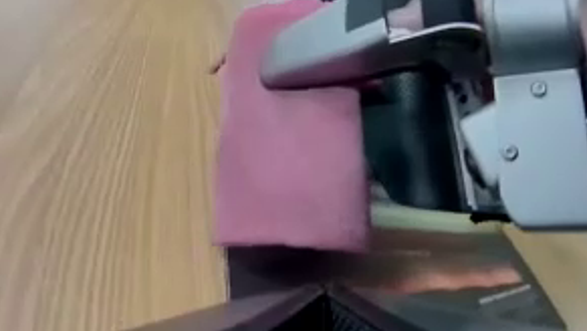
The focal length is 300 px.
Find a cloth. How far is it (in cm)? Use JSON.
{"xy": [287, 152], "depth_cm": 14.1}
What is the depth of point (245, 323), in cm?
6.3
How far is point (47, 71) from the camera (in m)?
0.170
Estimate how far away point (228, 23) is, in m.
0.377
